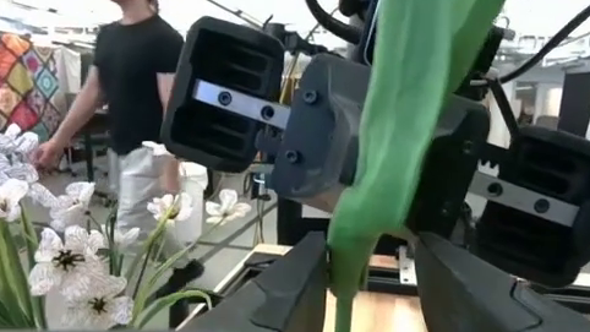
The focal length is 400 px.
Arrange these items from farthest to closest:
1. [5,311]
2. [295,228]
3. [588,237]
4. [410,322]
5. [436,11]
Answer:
[295,228] → [410,322] → [5,311] → [588,237] → [436,11]

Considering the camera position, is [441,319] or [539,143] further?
[539,143]

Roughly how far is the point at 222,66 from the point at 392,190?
11.8cm

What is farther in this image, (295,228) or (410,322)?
(295,228)

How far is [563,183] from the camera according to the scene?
0.506ft

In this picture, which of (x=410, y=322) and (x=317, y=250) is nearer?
(x=317, y=250)

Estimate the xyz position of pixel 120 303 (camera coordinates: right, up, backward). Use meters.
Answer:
(-0.097, -0.077, -0.231)

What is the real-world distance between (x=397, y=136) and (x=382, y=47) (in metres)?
0.019

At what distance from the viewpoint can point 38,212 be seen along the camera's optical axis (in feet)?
0.814

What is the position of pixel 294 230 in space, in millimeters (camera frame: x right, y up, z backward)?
(1, -272, -1660)

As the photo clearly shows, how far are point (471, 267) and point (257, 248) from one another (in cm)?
81.7

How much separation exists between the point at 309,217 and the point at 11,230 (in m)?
1.449

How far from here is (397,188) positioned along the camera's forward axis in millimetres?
85

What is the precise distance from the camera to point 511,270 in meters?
0.159

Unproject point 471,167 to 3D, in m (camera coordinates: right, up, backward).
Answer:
(0.065, 0.000, -0.140)

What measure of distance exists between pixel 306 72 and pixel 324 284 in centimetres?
8.7

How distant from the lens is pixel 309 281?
75 mm

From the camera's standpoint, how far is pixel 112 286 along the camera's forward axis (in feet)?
0.740

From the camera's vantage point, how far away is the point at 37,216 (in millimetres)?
248

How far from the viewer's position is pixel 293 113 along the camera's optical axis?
0.155 metres

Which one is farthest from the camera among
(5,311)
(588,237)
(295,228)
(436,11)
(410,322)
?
(295,228)

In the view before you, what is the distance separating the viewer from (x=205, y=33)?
17.2 centimetres

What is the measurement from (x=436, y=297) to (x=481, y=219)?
0.313ft
